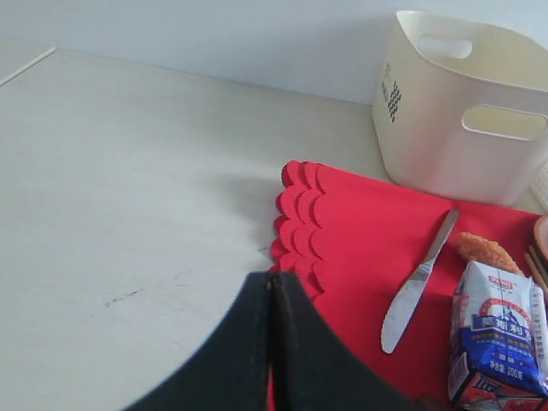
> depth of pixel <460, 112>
The camera is 41.2cm from pixel <460, 112>.
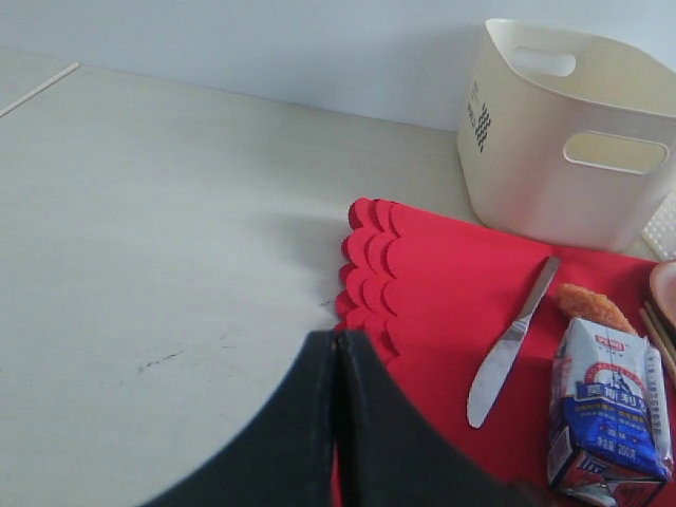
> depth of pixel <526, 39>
The camera is 60.4cm from pixel <526, 39>.
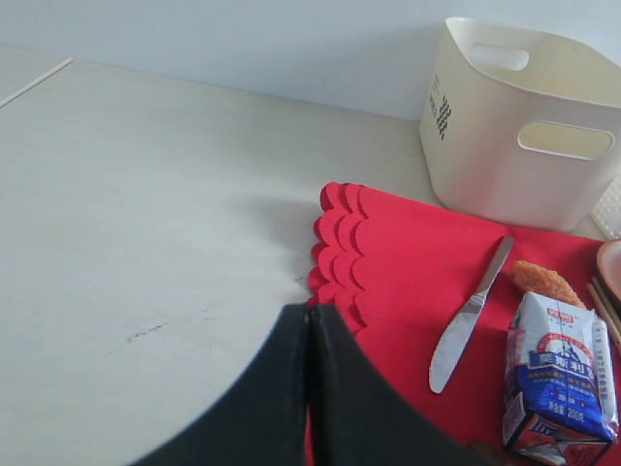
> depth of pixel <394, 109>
The camera is 67.2cm from pixel <394, 109>.
